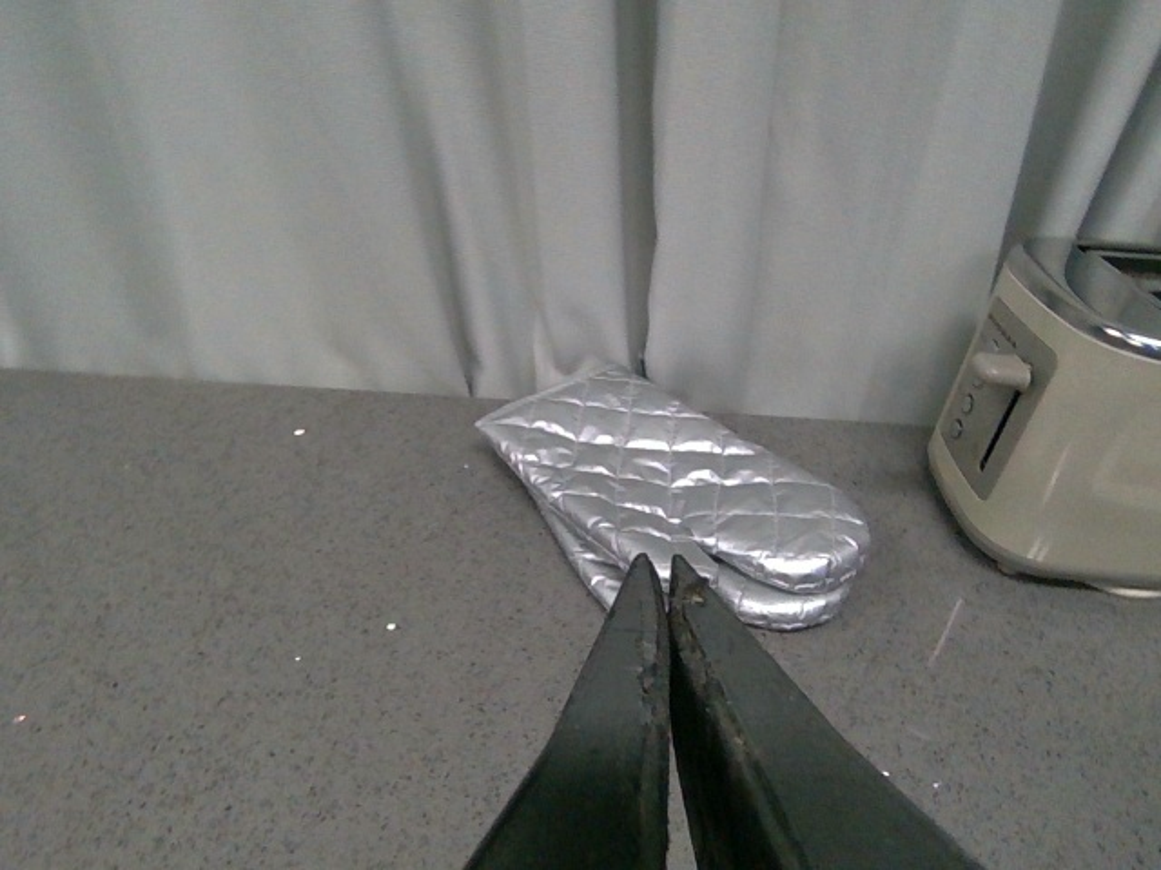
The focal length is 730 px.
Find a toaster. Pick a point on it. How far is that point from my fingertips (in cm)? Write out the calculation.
Where the fingertips would meet: at (653, 577), depth ≈ 10.2 cm
Toaster: at (1045, 443), depth ≈ 42.9 cm
Ahead = object depth - fingertip depth = 42.9 - 10.2 = 32.7 cm
Right of the fingertips ≈ 26.8 cm
Down from the fingertips ≈ -2.0 cm
Total distance = √(ahead² + right² + down²) = √(32.7² + 26.8² + (-2.0)²) = 42.3 cm
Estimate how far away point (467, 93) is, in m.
0.508
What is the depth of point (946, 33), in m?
0.452
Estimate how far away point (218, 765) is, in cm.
35.3
